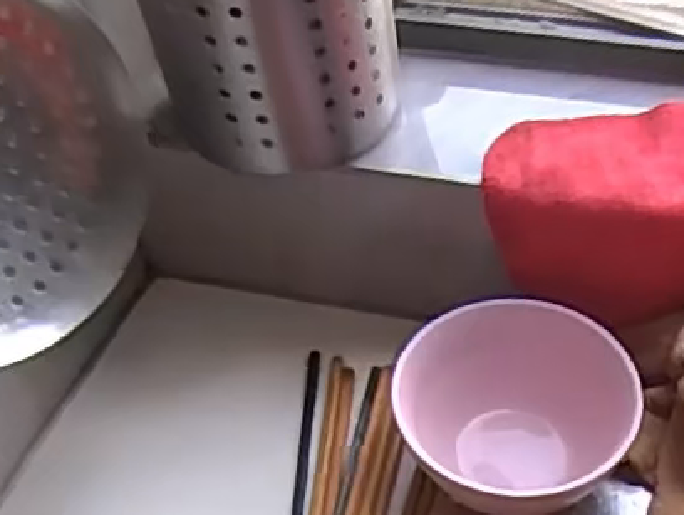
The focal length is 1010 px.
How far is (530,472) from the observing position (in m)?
0.50

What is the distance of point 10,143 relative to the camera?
45.2cm

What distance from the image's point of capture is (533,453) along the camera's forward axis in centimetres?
50.0

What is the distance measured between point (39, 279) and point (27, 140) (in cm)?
5.9

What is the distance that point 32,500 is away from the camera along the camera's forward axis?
1.845 ft

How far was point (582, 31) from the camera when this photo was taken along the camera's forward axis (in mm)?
609

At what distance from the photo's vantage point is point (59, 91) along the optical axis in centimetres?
44.7

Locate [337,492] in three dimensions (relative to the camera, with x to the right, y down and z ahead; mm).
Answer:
(-2, 121, 514)

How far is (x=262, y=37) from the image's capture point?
0.51 metres

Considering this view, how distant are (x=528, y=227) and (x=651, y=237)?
61 mm

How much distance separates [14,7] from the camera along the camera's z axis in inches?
16.85

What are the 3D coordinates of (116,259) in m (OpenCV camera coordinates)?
(-0.100, 0.002, 0.466)

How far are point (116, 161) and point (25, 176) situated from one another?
40 millimetres

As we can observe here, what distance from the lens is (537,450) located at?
0.50 meters

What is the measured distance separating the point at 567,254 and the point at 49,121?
249 mm

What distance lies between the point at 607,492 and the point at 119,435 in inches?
11.65

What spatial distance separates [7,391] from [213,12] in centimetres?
21.8

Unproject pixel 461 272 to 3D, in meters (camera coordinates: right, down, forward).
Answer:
(0.076, 0.010, 0.639)
